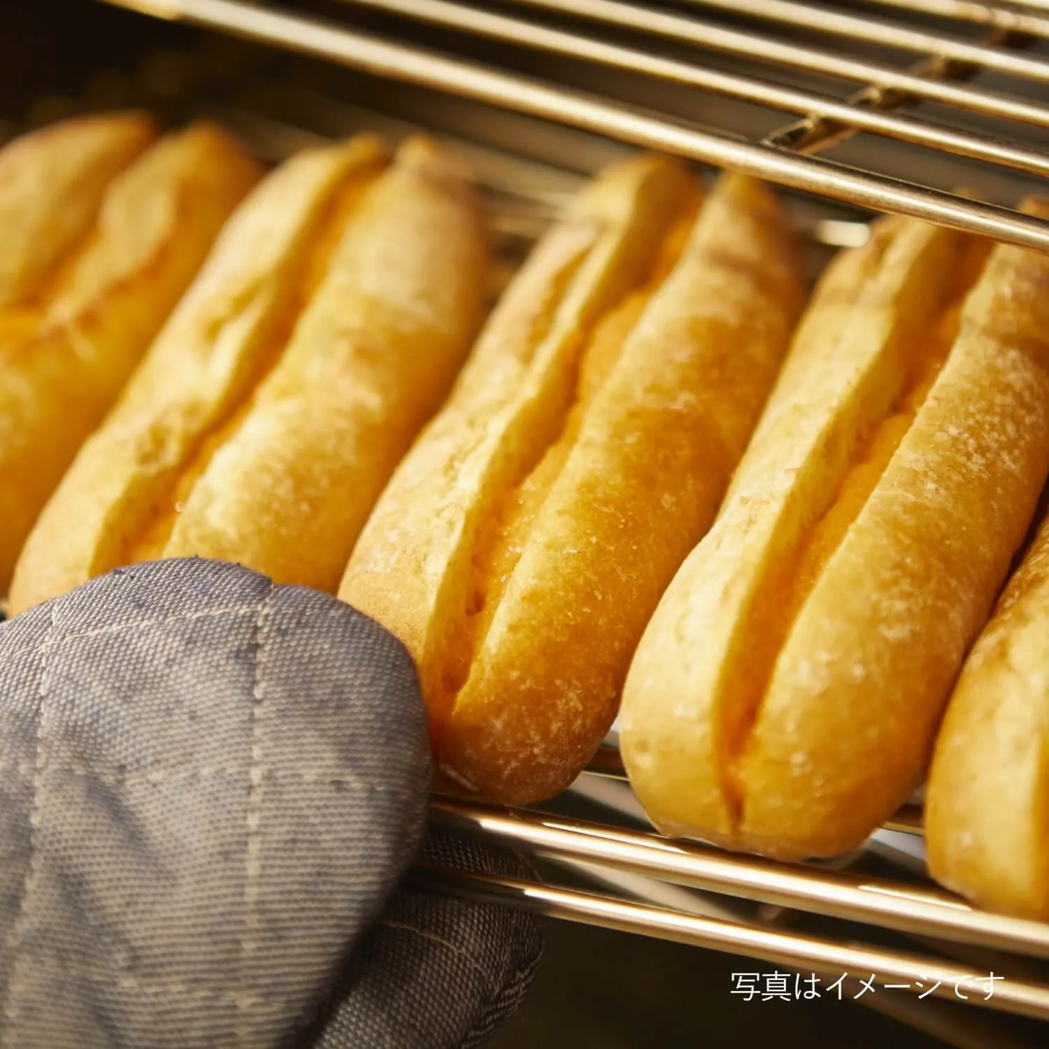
Which object has the greater depth, the point at (331,346) or the point at (976,787)?

The point at (331,346) is deeper.

how far between the point at (976,787) and the baked bread loaf at pixel (576,466)
I need it in cm.

That's roughly 9.6 cm.

Range to the point at (521,748)? I need it in cm.

Approximately 29.8 cm.

What's the distance from my viewpoint to the baked bread loaf at pixel (576,466)? I need it in cm.

31.8 cm from the camera.

